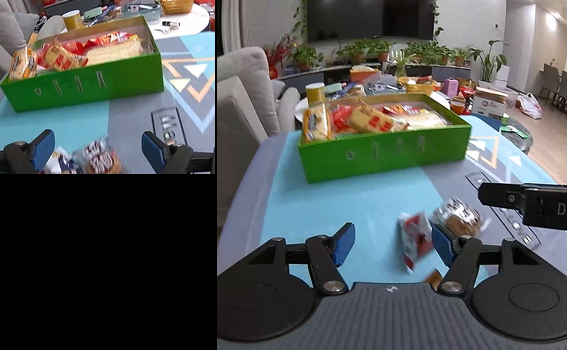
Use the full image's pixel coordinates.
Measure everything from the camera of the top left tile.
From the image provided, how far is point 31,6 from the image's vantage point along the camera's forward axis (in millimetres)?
2259

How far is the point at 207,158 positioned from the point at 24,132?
294mm

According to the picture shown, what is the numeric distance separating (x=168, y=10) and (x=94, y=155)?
853 millimetres

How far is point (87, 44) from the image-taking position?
398 millimetres

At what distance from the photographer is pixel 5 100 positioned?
0.41 m

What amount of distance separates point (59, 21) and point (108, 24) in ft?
2.34

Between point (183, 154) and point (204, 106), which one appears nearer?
point (183, 154)

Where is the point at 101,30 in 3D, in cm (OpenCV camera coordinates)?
(-1.4, -13.3, 46.8)

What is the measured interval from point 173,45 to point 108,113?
238 mm

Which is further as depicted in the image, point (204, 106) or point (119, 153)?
point (204, 106)

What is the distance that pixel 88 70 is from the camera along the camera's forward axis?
0.977ft

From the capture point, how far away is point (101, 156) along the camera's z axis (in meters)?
0.21

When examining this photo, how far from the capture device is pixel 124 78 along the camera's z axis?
0.992 ft

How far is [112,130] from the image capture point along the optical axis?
27.3 centimetres

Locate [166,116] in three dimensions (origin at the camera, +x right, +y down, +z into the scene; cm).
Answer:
(8.1, 4.0, 26.8)

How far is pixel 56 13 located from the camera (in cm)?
227.6
